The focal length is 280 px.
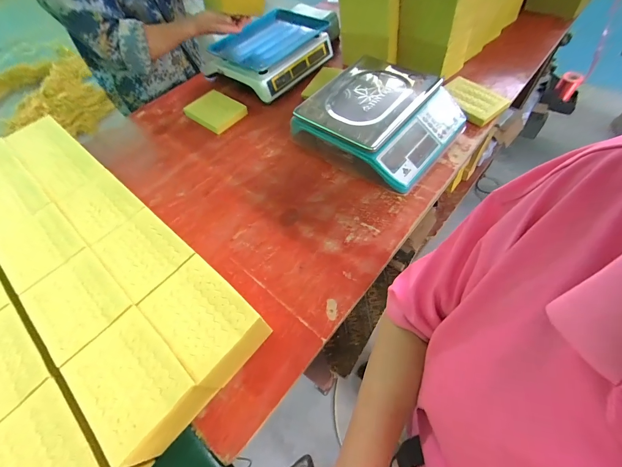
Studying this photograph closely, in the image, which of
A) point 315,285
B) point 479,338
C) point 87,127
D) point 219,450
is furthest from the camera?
point 87,127

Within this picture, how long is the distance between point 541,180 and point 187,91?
97.2 centimetres

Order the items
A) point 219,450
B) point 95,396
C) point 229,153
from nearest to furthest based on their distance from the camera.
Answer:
point 95,396
point 219,450
point 229,153

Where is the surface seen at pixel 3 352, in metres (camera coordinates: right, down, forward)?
(-0.442, 0.171, 0.406)

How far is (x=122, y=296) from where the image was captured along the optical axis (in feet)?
1.44

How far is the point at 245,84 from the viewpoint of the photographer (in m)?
0.82

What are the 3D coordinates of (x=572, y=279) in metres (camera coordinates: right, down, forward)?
(0.161, 0.028, 0.174)

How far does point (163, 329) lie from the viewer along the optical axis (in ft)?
1.34

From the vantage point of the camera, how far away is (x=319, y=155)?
2.192 feet

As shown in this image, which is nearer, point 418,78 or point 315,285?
point 315,285

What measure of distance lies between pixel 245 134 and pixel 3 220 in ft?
1.72

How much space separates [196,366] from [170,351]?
4.6cm

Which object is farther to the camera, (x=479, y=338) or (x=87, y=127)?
(x=87, y=127)

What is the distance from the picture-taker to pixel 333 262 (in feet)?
1.82

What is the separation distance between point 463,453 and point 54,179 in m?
0.80

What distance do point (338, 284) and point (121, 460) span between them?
1.251ft

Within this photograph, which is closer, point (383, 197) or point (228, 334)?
point (228, 334)

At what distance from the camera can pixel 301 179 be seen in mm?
685

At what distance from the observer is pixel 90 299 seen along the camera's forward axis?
43.8 centimetres

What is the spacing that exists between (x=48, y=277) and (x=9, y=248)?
113 millimetres

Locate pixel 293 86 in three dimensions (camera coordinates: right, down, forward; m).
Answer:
(-0.054, -0.456, 0.881)

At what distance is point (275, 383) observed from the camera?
464mm

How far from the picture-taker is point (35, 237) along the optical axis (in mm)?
506
